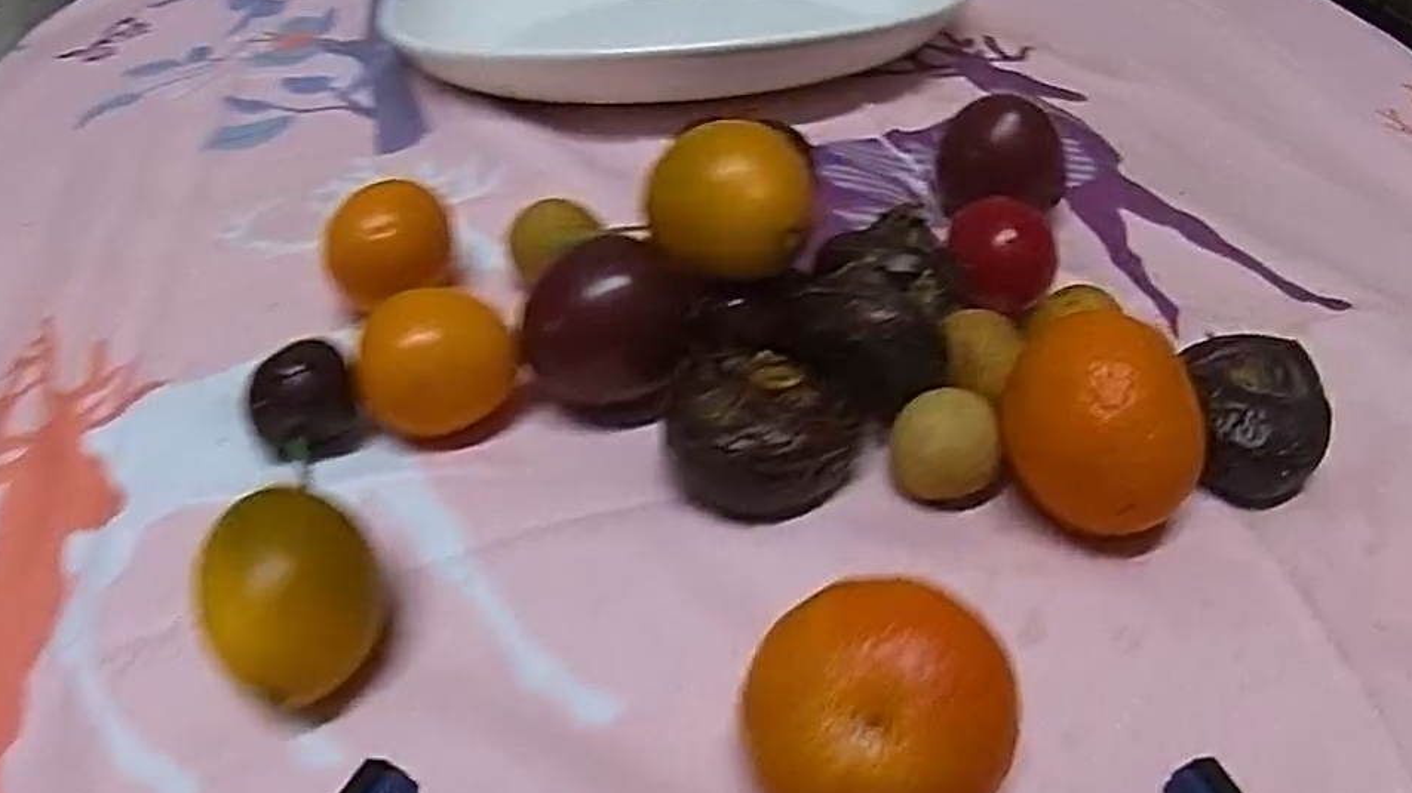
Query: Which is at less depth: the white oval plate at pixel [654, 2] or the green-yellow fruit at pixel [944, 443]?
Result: green-yellow fruit
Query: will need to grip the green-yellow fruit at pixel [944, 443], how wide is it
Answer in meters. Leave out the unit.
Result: 0.022
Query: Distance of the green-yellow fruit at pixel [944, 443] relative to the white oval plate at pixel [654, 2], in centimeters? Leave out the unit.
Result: 31.1
